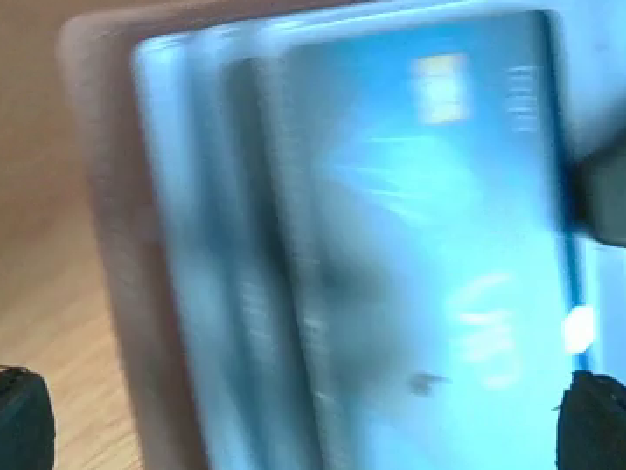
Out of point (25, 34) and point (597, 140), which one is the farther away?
Point (25, 34)
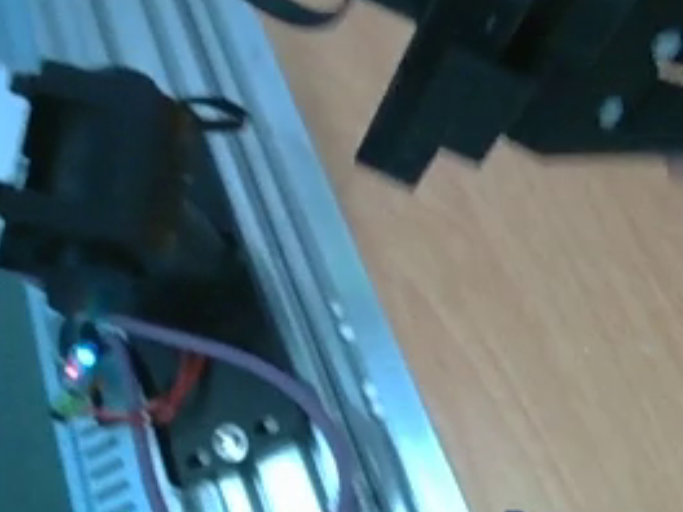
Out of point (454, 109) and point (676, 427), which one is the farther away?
Point (676, 427)
